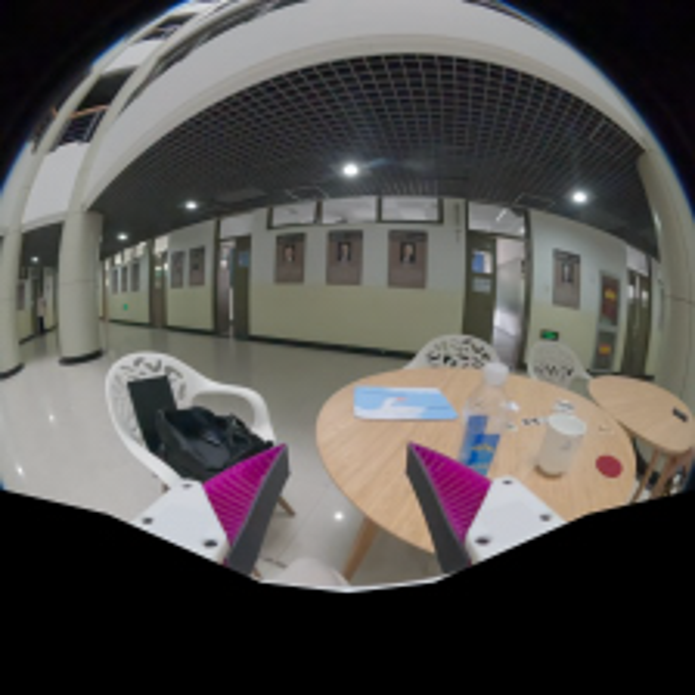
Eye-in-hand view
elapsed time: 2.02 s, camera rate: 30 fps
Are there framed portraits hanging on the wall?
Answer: Yes, several framed portraits hang on the wall.
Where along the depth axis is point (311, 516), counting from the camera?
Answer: 1.186m.
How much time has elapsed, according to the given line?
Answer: 2.02 s
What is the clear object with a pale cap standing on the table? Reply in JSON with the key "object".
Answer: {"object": "plastic bottle"}
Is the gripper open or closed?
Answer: It is open.
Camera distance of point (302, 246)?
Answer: 4.357m.
